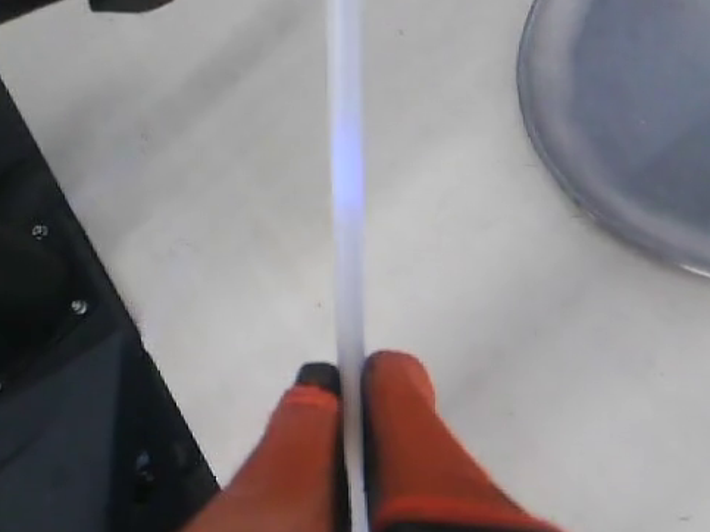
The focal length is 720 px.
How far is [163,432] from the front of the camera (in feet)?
1.407

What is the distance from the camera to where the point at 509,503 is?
8.0 centimetres

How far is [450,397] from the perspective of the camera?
14.05 inches

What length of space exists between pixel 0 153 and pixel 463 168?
1087 mm

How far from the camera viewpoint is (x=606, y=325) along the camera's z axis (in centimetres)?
34.1

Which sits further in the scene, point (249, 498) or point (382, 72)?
point (382, 72)

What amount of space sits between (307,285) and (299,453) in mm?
325

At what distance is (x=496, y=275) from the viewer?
37.1 cm

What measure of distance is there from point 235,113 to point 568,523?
0.319 metres

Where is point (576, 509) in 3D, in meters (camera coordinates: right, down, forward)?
(0.094, 0.103, 0.319)

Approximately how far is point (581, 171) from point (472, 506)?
314 millimetres

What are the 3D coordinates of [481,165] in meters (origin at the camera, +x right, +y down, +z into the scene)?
(0.070, -0.055, 0.397)

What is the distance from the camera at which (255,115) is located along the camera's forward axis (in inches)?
18.74

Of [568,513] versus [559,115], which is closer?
[568,513]

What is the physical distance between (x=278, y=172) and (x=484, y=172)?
0.431 feet

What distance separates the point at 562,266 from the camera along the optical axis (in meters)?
0.359

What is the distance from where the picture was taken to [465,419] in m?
0.350

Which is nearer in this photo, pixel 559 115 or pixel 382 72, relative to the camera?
pixel 559 115

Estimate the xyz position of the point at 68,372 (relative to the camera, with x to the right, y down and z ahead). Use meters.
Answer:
(-0.178, 0.066, 0.454)

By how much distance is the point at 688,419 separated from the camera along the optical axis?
315 millimetres

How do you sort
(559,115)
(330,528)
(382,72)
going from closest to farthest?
(330,528), (559,115), (382,72)

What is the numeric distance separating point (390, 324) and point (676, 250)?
0.466 ft

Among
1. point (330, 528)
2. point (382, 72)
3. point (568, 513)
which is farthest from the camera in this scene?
point (382, 72)
